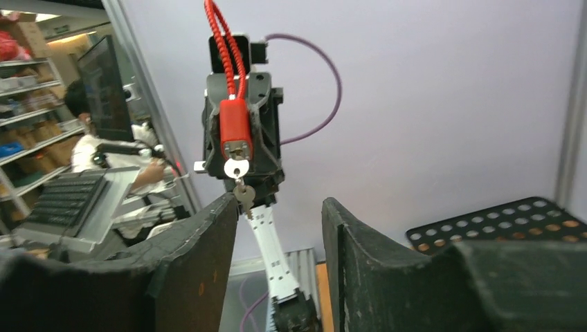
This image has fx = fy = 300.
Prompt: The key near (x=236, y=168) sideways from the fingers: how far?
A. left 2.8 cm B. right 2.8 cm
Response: A

